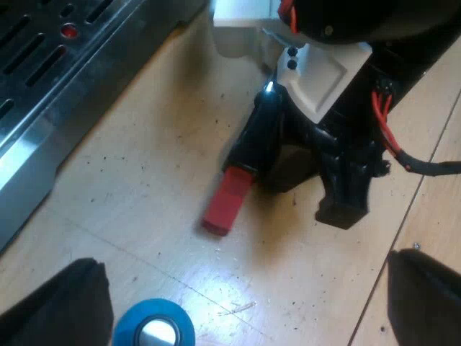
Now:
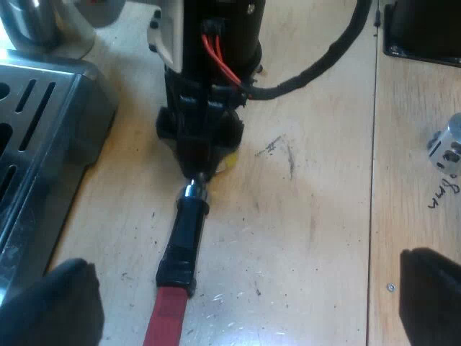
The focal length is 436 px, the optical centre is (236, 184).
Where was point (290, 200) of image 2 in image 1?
hidden
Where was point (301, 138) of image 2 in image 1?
hidden
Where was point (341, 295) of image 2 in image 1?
[368, 234]
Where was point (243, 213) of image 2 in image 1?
hidden
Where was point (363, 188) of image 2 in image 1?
[425, 151]
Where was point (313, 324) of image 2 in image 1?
[334, 248]
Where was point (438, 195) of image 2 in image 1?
out of view
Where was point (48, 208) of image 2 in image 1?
[137, 43]
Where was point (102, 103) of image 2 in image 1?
out of view
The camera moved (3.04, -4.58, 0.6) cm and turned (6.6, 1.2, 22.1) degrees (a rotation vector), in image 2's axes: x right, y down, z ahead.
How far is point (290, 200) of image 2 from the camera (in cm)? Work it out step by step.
Same point in image 1: hidden, so can't triangulate
Depth by eye ≈ 36.8 cm
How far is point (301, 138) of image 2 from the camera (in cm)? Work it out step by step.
Same point in image 1: hidden, so can't triangulate
Depth by eye ≈ 40.2 cm
